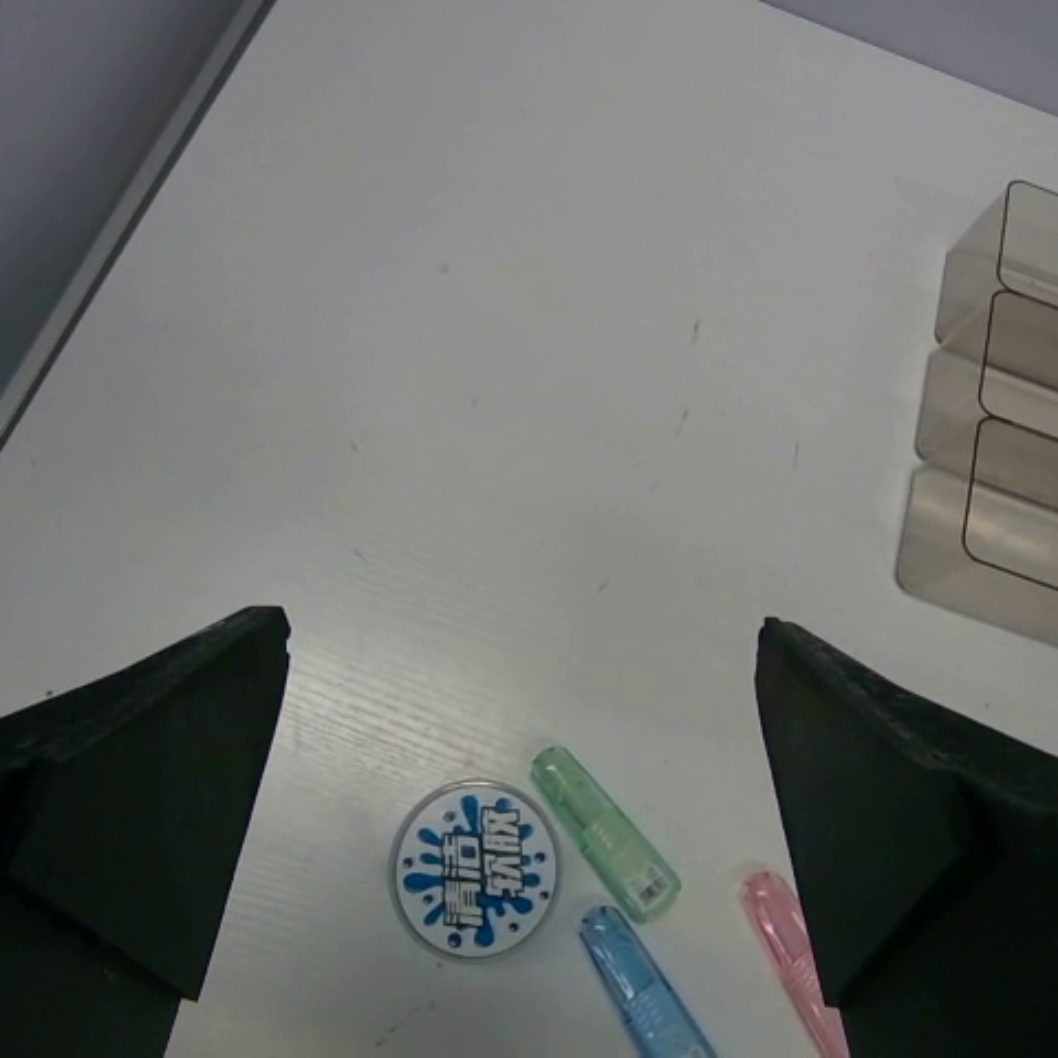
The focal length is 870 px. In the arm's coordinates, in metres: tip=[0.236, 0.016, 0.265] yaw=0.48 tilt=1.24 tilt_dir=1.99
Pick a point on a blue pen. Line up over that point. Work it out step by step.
Blue pen: pixel (662, 1026)
Spot straight below the gripper: (442, 770)
Gap right in the image ≈ 0.096 m
Gap up in the image ≈ -0.103 m
Image right, in the arm's axes = (cos(yaw), sin(yaw)) = (cos(0.48), sin(0.48)) = (0.887, 0.462)
Image up, in the arm's axes = (-sin(yaw), cos(yaw)) = (-0.462, 0.887)
Move = gap right * image right + gap up * image up = 0.096 * (0.887, 0.462) + (-0.103) * (-0.462, 0.887) = (0.133, -0.047) m
Goal = tip + move = (0.236, 0.016) + (0.133, -0.047) = (0.369, -0.031) m
Length of the move = sqrt(0.133^2 + (-0.047)^2) = 0.141 m
Lined up before moving (within 0.02 m)? 0.141 >= 0.02, so no
